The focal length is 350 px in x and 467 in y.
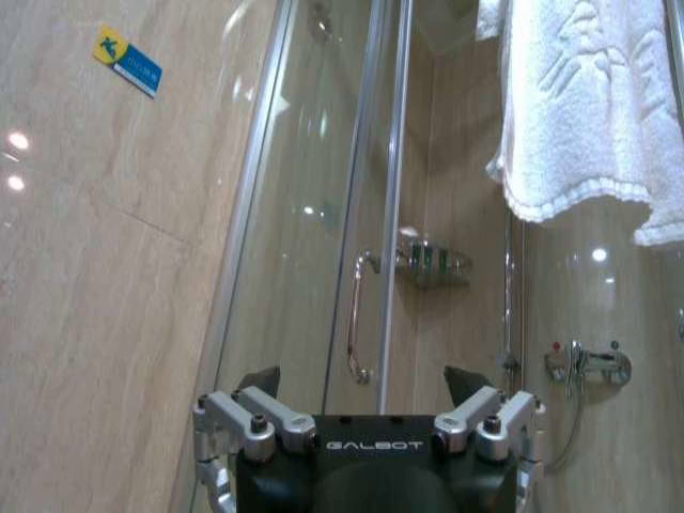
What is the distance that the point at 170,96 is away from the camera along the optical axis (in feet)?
2.538

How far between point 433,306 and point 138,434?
1.045 metres

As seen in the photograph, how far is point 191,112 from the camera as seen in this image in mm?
805

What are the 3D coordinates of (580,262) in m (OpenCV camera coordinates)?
(0.726, -0.001, 1.060)

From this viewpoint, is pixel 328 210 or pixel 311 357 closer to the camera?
pixel 311 357

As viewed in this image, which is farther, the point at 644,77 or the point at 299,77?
the point at 299,77

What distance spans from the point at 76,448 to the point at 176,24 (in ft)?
2.259

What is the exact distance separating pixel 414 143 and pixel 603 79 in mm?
1149

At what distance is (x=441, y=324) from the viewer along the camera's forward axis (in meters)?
1.336

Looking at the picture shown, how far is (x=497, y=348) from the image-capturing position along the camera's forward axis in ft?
3.848

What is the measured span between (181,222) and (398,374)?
0.852m

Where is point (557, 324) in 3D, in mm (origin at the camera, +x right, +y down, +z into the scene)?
(653, 142, 1061)

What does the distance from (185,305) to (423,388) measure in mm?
902

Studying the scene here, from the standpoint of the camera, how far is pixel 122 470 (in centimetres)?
62.8

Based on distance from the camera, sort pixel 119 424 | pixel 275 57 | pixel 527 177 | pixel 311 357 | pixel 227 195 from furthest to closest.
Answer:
1. pixel 275 57
2. pixel 227 195
3. pixel 119 424
4. pixel 311 357
5. pixel 527 177

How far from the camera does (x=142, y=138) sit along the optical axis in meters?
0.722

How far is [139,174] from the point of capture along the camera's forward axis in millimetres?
711

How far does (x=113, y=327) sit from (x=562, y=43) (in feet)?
2.565

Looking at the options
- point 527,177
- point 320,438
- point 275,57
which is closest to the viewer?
point 320,438

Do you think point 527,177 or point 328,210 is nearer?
point 527,177

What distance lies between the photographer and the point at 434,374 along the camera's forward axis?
51.19 inches

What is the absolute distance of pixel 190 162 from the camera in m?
0.790

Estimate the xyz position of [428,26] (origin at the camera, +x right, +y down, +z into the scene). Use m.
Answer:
(0.383, -0.811, 1.586)
